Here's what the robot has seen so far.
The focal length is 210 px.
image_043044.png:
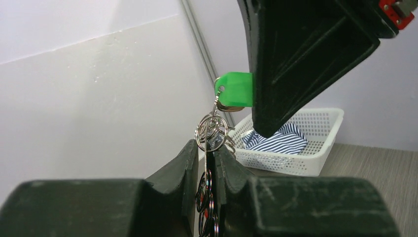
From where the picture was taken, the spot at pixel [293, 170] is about 60cm away.
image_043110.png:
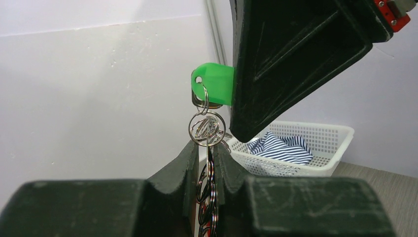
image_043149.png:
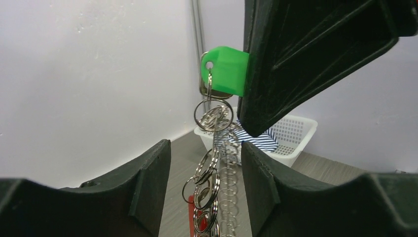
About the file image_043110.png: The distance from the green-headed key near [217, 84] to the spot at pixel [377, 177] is 67cm.
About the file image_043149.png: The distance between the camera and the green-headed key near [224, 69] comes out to 10cm.
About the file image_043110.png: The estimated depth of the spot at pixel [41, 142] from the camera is 59cm.
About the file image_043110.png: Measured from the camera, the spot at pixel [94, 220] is 3cm away.
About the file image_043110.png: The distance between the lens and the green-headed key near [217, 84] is 12cm.
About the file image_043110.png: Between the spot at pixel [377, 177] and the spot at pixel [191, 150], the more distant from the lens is the spot at pixel [377, 177].
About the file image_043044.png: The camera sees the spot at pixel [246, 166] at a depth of 74cm.
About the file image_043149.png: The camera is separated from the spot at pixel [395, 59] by 52cm.
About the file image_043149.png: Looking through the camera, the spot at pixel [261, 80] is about 10cm away.
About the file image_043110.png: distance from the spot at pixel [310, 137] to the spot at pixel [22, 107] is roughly 88cm
